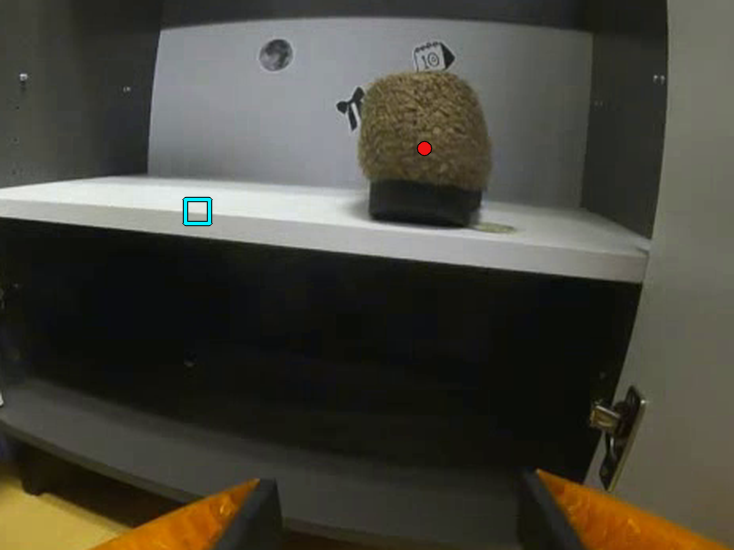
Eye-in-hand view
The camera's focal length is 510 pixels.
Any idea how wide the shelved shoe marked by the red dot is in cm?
7.0 cm
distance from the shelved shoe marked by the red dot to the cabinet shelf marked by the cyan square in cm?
13.2 cm
